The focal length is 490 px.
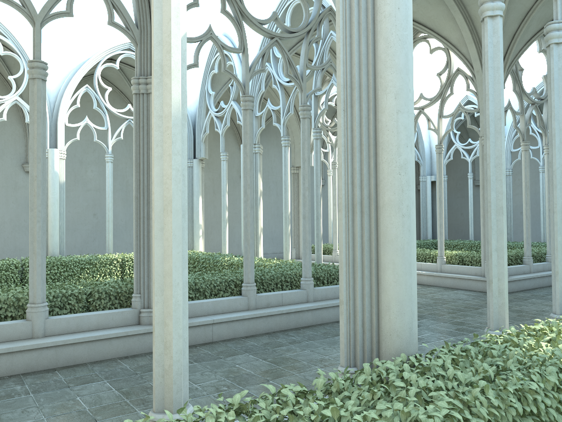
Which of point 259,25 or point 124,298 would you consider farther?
point 259,25

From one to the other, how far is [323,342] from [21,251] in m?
14.3

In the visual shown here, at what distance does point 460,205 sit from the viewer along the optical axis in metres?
28.1

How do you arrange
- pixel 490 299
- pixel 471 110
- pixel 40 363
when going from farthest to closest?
pixel 471 110 → pixel 40 363 → pixel 490 299

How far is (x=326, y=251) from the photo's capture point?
62.1 feet

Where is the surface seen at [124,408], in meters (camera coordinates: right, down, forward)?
(-1.57, 1.98, 4.90)

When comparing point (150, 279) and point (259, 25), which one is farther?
point (259, 25)

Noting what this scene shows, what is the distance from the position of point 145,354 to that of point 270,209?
17233mm

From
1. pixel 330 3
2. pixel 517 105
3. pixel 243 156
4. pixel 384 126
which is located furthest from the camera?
pixel 517 105

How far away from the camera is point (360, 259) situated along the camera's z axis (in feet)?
11.6

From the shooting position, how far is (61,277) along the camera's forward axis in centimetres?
1362

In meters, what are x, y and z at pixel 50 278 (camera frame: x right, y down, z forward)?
(-6.39, 1.86, 13.48)

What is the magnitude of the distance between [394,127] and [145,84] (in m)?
5.00

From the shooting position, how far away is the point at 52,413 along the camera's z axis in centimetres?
479

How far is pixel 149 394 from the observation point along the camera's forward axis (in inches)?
209

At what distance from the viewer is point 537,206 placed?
24437 mm

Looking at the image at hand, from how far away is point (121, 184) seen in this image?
64.9ft

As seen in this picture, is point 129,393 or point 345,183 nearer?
point 345,183

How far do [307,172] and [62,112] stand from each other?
914 cm

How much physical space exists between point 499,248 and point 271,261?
782cm

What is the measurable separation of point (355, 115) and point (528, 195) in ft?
39.5

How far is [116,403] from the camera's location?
199 inches

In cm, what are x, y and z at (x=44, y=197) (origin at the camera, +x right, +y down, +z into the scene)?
(-321, -18, 661)
